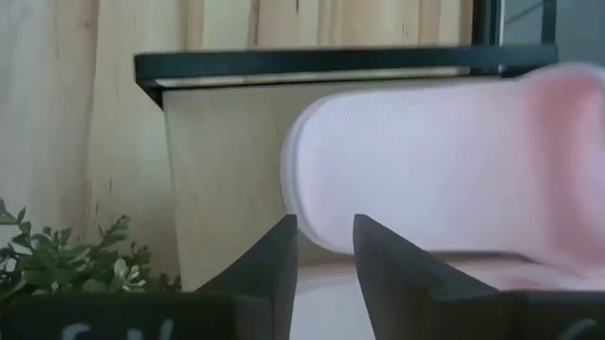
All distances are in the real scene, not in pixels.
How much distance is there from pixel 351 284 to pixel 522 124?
113mm

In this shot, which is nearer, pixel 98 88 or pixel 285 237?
pixel 285 237

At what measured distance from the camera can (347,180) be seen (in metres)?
0.133

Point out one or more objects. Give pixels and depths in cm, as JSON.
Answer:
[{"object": "shelf", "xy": [227, 179], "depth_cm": 14.7}]

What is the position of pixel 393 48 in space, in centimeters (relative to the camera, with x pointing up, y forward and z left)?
(5.5, 13.5, -4.2)

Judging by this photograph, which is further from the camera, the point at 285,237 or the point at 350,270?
the point at 350,270

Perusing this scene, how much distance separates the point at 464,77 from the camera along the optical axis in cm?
14.9

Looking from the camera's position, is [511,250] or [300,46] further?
[300,46]

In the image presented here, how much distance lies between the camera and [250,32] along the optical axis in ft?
0.995

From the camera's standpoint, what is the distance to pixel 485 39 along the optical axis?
0.336 metres

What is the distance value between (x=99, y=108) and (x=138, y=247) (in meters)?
0.135

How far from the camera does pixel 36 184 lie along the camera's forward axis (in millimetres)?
271

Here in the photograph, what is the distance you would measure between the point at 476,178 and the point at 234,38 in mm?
255

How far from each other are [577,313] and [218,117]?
135mm

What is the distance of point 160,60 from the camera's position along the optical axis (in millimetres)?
118

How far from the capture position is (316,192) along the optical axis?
0.130 metres

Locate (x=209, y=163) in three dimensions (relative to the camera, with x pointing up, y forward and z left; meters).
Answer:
(0.004, 0.145, 0.043)

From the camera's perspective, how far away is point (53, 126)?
0.896 ft
